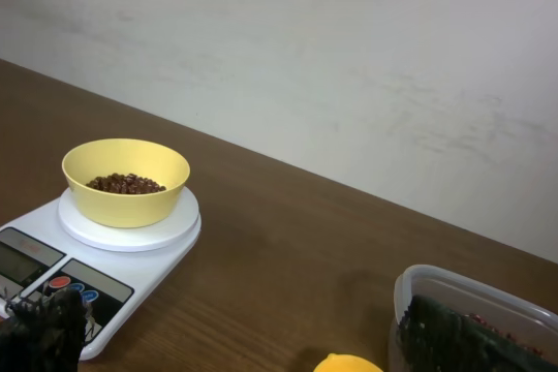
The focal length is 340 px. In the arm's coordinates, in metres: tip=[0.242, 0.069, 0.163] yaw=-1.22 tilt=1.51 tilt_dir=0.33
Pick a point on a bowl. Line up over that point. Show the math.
Bowl: at (100, 158)
Where the gripper would land: below the picture
Offset right in the picture ≈ -0.143 m
Offset up in the picture ≈ 0.269 m
Picture right, in the arm's axes = (cos(yaw), sin(yaw)) = (cos(-1.22), sin(-1.22)) = (0.344, -0.939)
Picture up, in the arm's axes = (-sin(yaw), cos(yaw)) = (0.939, 0.344)
Move = offset right · picture right + offset up · picture up = -0.143 · (0.344, -0.939) + 0.269 · (0.939, 0.344) = (0.203, 0.227) m
Target = tip + move = (0.242, 0.069) + (0.203, 0.227) = (0.445, 0.296) m
Distance to move = √(0.203² + 0.227²) = 0.305 m
Lined up already (within 0.02 m)? 0.305 ≥ 0.02, so no
